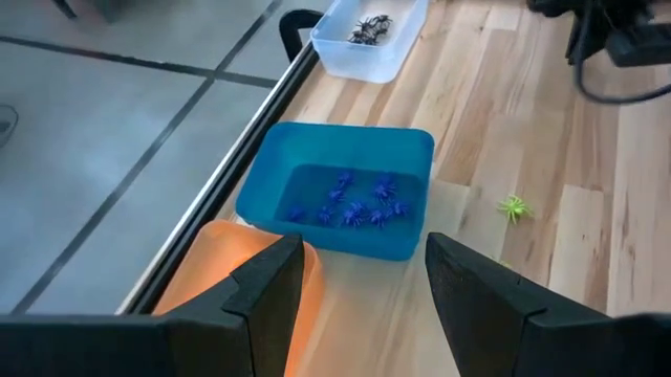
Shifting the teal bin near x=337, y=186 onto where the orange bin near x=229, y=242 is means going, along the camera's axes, 4.4 inches to the left, 2.3 inches down and 2.2 inches back.
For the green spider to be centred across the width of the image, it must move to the left.
